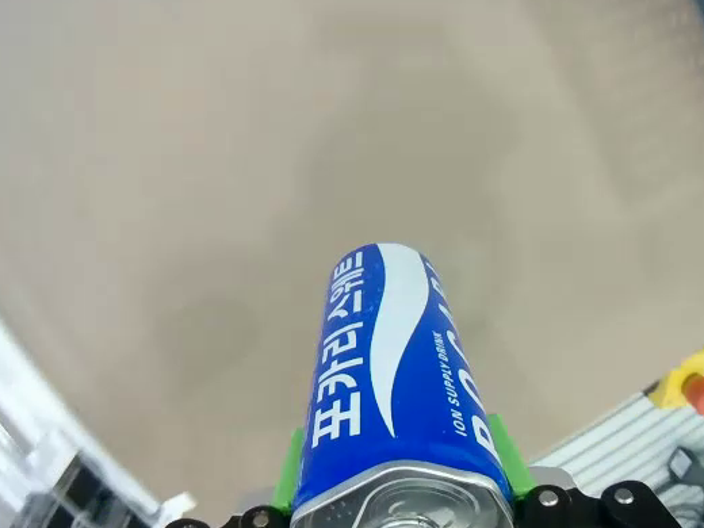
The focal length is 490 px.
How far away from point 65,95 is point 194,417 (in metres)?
0.262

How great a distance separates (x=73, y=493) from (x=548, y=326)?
403 millimetres

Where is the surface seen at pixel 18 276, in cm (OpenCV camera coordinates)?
(-26.6, 0.4, 32.8)

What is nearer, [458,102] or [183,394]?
[458,102]

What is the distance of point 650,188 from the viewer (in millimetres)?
312

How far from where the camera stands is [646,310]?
1.109ft

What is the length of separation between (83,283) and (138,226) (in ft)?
0.219

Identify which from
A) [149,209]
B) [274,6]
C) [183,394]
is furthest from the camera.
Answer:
[183,394]

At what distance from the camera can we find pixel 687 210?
0.315 meters

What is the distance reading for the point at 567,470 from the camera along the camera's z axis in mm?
550

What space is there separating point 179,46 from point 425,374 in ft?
0.893

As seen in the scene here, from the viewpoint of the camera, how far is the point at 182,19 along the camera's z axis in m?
0.282

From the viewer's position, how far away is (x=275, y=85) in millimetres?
296

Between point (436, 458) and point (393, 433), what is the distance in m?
0.012

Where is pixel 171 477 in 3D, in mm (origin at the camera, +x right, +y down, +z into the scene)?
(-161, 182, 380)

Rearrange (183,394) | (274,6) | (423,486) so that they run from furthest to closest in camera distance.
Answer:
(183,394) > (274,6) > (423,486)

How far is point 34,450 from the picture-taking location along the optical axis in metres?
0.356

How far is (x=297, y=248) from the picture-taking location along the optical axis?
32.5cm

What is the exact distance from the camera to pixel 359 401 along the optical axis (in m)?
0.115

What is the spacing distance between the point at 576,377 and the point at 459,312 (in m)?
0.117

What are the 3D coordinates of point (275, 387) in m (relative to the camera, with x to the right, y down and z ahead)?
(-0.058, 0.092, 0.354)

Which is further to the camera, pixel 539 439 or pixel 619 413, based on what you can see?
pixel 619 413

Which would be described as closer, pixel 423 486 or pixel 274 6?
pixel 423 486
